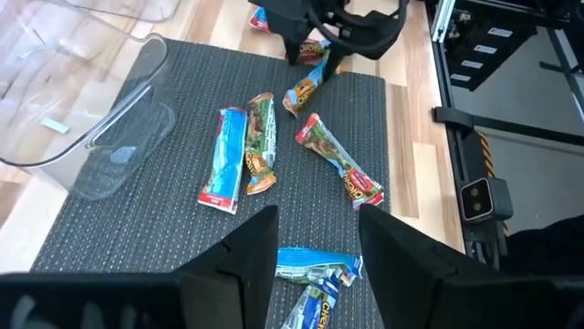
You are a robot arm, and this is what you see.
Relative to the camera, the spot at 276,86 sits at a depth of 42.3 cm.
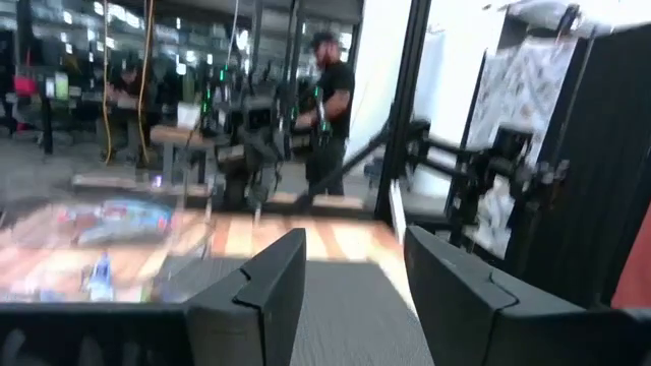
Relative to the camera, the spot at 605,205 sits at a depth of 175.4 cm.
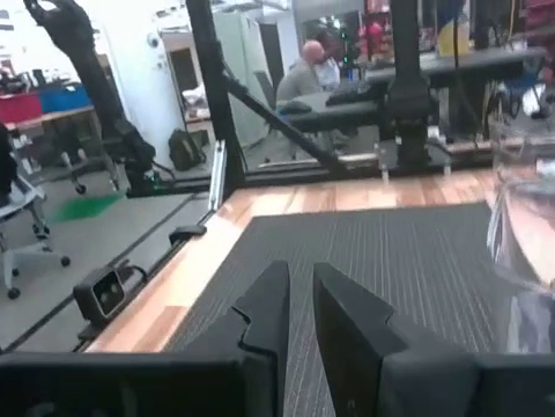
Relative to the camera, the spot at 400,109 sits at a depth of 67.4 cm.
